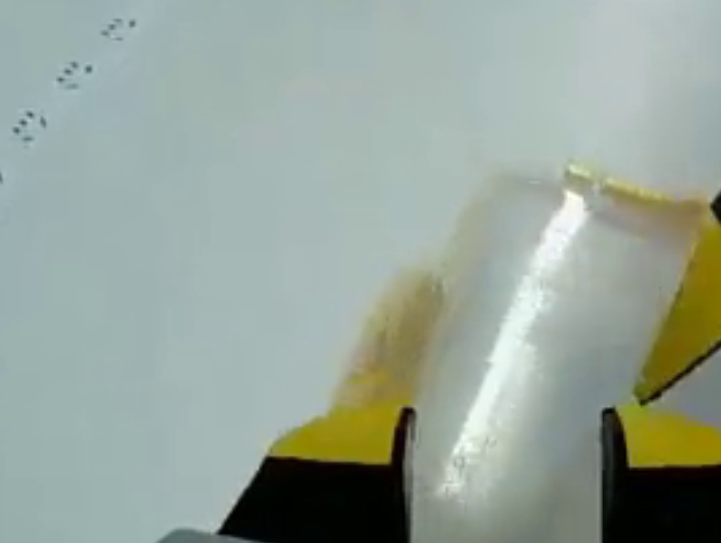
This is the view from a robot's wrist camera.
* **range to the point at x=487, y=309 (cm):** 22.8
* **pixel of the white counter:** x=195, y=179
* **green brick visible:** no
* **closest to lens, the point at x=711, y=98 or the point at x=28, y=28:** point at x=711, y=98
